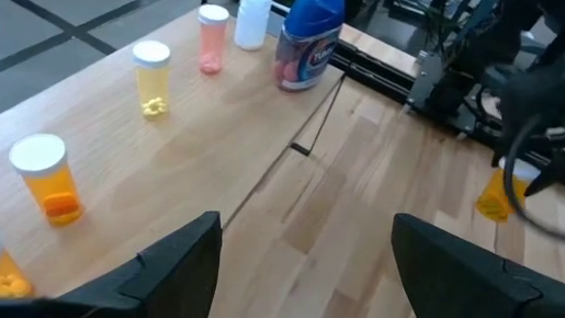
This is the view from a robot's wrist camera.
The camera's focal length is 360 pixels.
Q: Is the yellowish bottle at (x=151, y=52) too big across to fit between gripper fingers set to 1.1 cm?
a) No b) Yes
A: b
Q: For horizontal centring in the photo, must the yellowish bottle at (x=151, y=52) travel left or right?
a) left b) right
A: b
